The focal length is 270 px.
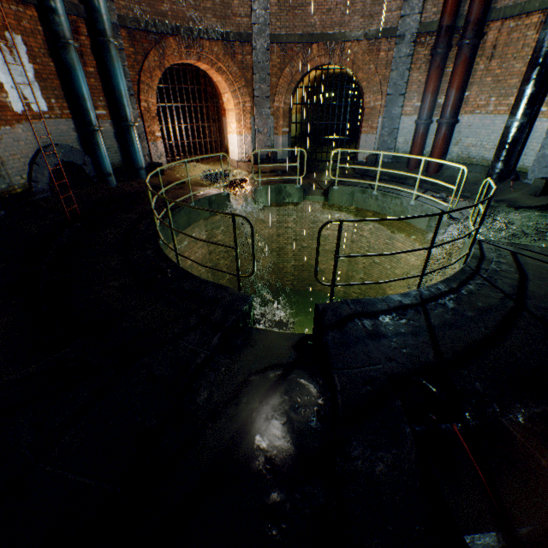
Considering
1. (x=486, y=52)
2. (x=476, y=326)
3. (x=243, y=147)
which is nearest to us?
(x=476, y=326)

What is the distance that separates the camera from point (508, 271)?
4.70 metres

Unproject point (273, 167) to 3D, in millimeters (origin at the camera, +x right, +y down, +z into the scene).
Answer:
(-19, -4836, 12430)

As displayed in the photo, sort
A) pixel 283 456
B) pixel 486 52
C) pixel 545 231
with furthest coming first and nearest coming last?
pixel 486 52 > pixel 545 231 > pixel 283 456

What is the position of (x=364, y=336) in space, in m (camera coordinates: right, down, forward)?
(1.12, 0.77, 3.40)

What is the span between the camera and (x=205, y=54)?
33.8 feet

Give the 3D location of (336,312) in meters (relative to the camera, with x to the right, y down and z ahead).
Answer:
(0.89, 0.54, 3.87)

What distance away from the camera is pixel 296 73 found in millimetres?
11422

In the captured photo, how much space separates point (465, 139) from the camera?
9797 mm

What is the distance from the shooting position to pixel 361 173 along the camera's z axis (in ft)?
37.6

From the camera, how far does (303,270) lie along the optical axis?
12.6 meters

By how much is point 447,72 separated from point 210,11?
871 centimetres

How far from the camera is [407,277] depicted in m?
4.10

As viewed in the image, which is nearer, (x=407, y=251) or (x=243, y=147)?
(x=407, y=251)

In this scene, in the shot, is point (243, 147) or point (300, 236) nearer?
point (300, 236)

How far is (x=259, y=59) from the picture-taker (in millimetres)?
10914

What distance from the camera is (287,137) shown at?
12.7 meters

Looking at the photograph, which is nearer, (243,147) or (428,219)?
(428,219)

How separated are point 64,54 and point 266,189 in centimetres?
662

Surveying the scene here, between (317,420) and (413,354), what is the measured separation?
136 centimetres

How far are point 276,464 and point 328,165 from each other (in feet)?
48.7

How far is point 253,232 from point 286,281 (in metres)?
9.26

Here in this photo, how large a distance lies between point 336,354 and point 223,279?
856cm
